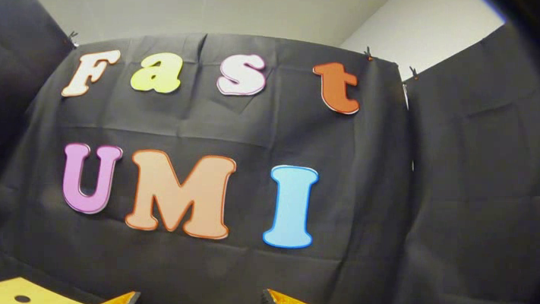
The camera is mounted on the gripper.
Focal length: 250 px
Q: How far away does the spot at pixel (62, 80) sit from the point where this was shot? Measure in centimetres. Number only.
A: 91.2
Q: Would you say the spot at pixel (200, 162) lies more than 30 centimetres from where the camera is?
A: Yes.
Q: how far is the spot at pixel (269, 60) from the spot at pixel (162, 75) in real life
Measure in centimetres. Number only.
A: 46.2
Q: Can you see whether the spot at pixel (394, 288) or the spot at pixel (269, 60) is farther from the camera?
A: spot at pixel (269, 60)
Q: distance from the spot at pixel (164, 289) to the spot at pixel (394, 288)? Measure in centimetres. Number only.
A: 83.8
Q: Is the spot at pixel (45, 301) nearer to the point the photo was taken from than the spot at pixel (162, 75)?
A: Yes.
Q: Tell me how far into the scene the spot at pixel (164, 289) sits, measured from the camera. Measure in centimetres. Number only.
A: 64.1
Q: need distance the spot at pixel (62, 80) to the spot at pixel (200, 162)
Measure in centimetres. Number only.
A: 92.4
